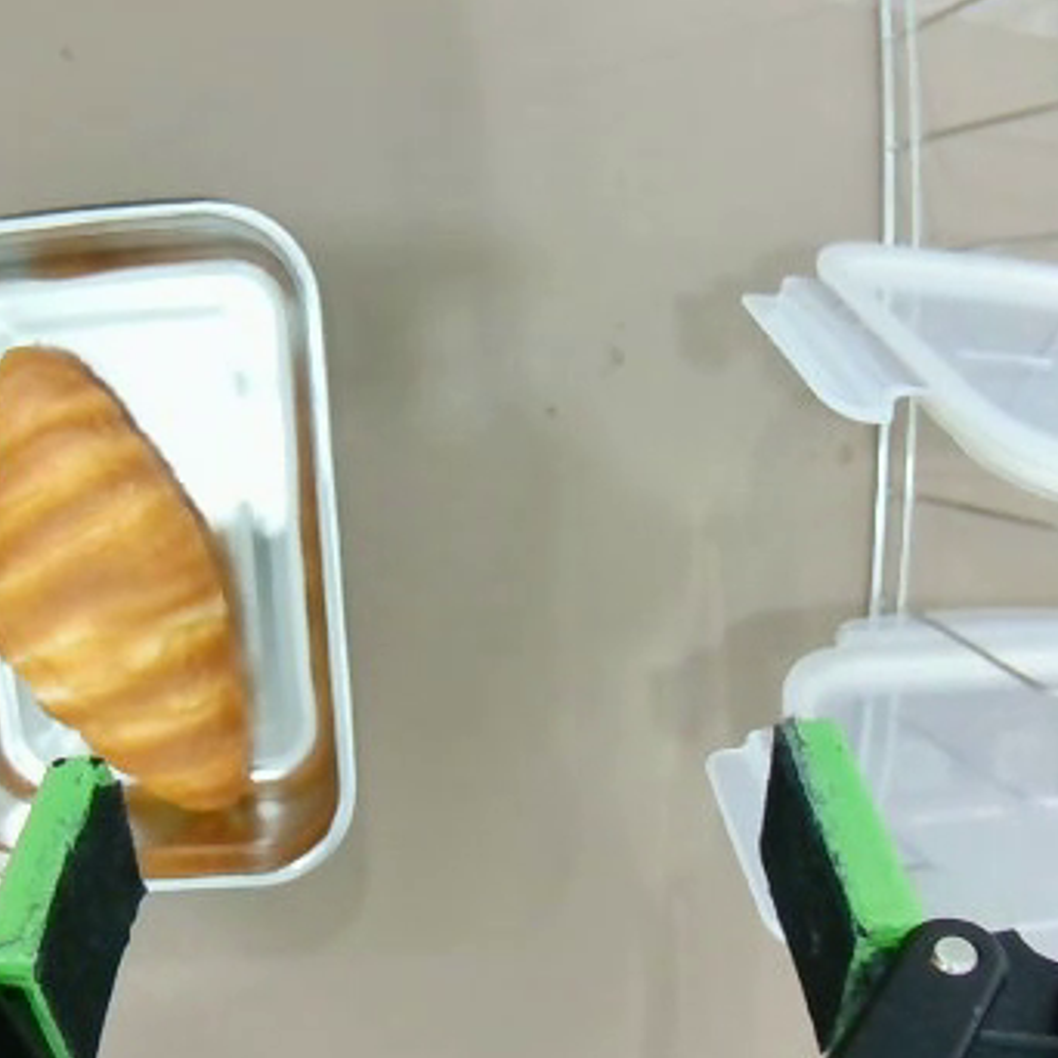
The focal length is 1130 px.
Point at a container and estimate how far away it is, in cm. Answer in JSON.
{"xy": [184, 298], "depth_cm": 32.7}
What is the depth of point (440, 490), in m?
0.341
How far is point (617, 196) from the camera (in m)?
0.332
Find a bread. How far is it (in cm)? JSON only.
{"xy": [106, 607], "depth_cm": 29.6}
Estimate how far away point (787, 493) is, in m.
0.347
